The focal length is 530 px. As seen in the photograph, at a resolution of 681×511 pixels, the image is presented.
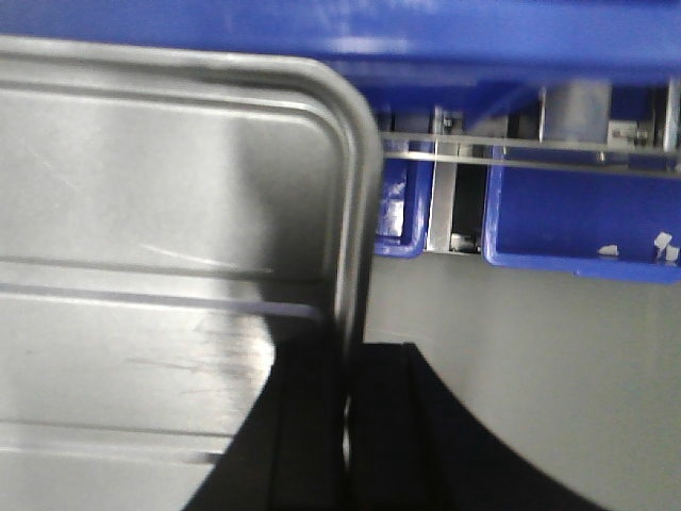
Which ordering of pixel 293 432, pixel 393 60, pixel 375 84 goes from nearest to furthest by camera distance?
1. pixel 293 432
2. pixel 393 60
3. pixel 375 84

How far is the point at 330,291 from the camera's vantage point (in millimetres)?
114

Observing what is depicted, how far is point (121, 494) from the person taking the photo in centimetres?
13.4

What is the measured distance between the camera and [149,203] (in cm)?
11.5

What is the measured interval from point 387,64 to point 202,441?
0.097 metres

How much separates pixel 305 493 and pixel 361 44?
0.252 feet

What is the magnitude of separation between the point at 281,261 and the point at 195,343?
0.091 ft

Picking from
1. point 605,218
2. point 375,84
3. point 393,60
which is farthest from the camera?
point 605,218

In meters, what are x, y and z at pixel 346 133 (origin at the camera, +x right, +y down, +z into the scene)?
(0.002, -0.021, 0.106)

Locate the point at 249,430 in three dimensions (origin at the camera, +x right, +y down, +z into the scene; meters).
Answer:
(-0.013, 0.030, 0.080)

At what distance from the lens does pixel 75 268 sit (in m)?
0.118

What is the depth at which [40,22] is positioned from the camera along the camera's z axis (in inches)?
3.81

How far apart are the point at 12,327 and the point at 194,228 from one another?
0.159 feet

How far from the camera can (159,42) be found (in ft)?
0.319

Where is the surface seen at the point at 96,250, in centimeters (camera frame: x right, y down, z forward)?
(-5.4, 0.3, 11.7)

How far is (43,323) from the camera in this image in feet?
0.391

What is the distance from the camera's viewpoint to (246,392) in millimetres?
123

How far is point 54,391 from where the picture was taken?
0.407 feet

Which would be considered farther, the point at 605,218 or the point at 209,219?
the point at 605,218

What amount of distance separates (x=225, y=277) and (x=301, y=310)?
1.9cm

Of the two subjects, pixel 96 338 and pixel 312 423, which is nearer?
pixel 312 423

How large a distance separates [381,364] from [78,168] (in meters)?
0.077

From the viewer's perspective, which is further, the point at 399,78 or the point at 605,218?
the point at 605,218
